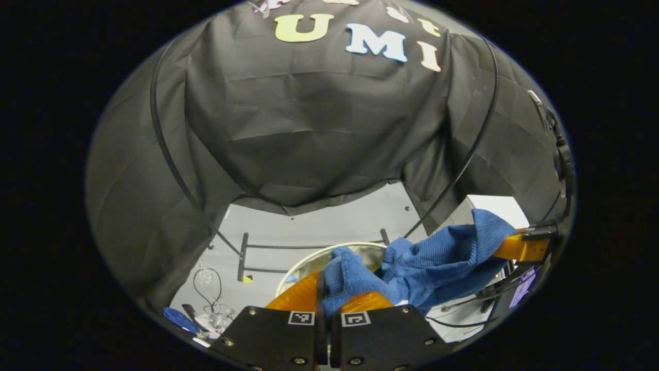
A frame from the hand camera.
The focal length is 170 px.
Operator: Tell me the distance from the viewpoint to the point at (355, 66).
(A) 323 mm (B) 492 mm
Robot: (B) 492 mm
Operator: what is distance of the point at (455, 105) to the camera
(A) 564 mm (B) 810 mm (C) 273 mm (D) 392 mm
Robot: (A) 564 mm
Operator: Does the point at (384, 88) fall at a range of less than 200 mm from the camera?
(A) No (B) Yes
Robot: (A) No
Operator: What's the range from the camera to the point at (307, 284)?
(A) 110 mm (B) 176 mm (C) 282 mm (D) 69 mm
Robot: (A) 110 mm
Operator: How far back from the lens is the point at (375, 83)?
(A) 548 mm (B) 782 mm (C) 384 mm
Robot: (A) 548 mm
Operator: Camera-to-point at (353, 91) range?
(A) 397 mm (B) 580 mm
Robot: (B) 580 mm
